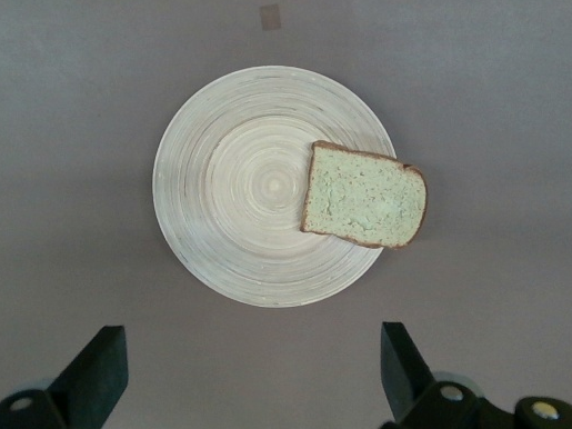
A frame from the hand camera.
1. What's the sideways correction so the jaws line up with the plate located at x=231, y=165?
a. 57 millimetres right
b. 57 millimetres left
b. 57 millimetres left
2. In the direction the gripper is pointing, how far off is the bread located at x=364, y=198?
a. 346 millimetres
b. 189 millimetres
a. 346 millimetres
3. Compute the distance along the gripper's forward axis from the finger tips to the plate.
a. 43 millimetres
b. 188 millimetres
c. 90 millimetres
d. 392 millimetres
d. 392 millimetres
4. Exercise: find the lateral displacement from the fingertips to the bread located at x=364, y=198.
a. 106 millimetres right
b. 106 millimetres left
a. 106 millimetres right
